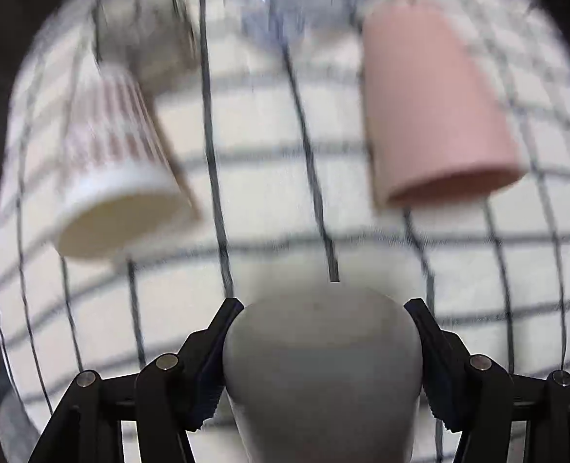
point-to-point distance the checked cloth located at (546,267)–the surface at (246,87) - 0.233 m
nearest to cam (the checked cloth located at (546,267)|the grey cup located at (322,389)) - the grey cup
the surface at (274,106) observed depth - 0.167 m
real distance the surface at (564,233) to the grey cup located at (322,389) - 0.211 m
the surface at (549,116) depth from viewpoint - 0.158 m
measured depth of the surface at (551,237) - 0.147 m
